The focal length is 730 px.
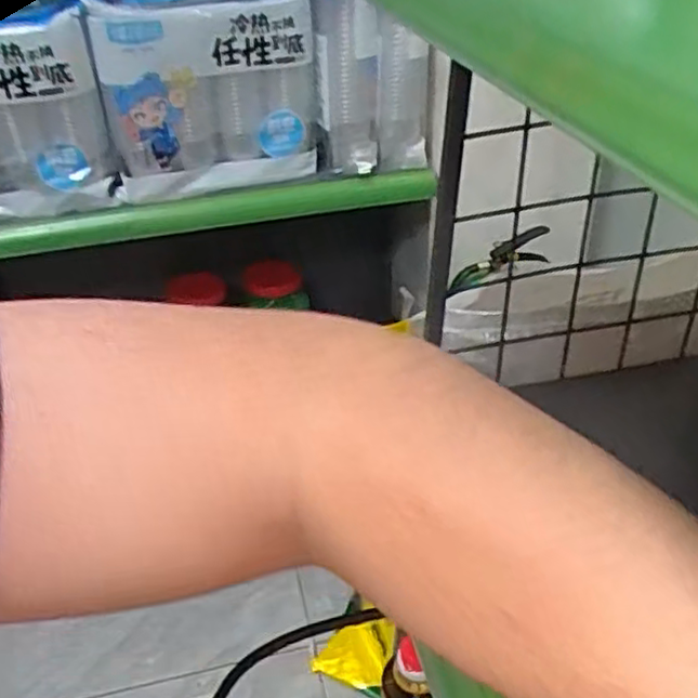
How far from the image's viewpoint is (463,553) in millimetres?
187

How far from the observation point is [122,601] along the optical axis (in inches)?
8.41

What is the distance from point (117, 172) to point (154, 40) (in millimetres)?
175

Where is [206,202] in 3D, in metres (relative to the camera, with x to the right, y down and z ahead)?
(-0.183, -0.187, 0.933)

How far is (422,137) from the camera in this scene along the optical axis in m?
0.987

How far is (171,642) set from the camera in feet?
3.436

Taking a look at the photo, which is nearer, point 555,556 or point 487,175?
point 555,556

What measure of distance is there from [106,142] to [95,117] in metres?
0.031

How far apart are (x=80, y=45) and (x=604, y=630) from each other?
84.1 cm

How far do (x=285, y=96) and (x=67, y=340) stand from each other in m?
0.780

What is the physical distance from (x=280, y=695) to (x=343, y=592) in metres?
0.171

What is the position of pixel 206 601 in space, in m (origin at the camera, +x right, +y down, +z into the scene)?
(-0.204, 0.361, 1.053)

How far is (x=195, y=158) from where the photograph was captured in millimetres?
897

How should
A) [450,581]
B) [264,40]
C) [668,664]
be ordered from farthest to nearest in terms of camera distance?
[264,40], [450,581], [668,664]

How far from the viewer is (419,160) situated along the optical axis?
102.4 cm

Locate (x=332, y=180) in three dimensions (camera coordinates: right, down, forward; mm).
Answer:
(-21, -221, 955)

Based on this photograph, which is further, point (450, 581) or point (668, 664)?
point (450, 581)

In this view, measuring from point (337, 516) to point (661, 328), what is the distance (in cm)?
40.7

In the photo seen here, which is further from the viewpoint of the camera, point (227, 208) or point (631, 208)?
point (227, 208)

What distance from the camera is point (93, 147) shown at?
869 millimetres

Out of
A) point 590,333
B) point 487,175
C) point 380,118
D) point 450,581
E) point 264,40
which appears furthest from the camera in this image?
point 380,118

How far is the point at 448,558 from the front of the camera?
189 mm

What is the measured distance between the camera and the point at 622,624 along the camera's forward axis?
0.564ft
